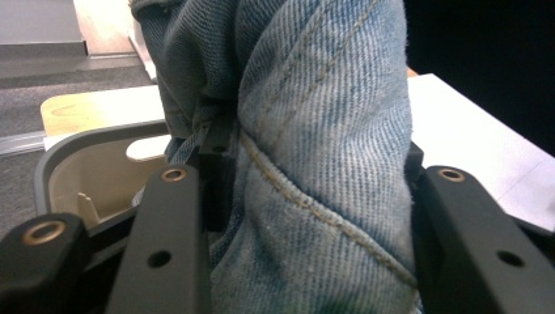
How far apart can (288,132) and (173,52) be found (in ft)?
0.17

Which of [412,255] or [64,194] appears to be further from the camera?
[64,194]

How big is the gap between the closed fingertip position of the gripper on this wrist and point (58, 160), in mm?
167

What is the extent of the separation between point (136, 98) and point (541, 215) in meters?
0.63

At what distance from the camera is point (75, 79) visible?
1297mm

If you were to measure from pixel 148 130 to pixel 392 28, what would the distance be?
19.9 centimetres

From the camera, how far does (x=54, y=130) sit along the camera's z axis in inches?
12.88

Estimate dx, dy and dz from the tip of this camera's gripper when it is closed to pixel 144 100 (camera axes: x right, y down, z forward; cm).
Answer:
(-19.2, -7.6, 29.1)

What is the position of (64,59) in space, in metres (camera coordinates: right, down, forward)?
(-1.018, -0.467, 1.348)

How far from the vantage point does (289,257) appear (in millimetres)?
68

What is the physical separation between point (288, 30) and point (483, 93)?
1.44 m

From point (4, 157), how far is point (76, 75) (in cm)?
53.6

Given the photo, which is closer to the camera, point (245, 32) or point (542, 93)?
point (245, 32)

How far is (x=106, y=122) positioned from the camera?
0.36 m

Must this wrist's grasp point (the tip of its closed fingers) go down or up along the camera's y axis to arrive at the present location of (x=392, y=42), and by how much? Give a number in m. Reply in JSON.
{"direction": "up", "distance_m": 0.025}

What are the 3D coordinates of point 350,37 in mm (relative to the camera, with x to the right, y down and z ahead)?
(18, -29, 69)

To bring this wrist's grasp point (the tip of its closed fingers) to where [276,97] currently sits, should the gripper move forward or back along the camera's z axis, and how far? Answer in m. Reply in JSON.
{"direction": "back", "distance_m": 0.034}

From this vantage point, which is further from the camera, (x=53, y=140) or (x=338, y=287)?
(x=53, y=140)

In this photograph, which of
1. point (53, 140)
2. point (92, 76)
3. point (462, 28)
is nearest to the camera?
point (53, 140)

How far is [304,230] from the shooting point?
67mm

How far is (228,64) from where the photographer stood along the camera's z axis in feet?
0.30

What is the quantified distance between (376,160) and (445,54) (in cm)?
150.3

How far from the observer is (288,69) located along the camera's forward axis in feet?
0.23

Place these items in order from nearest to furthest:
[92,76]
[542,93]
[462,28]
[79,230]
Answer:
[79,230] < [542,93] < [462,28] < [92,76]

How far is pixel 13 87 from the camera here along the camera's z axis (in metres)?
1.16

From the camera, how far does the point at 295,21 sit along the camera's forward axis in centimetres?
7.0

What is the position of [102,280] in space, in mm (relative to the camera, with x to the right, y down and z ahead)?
(-41, 29, 66)
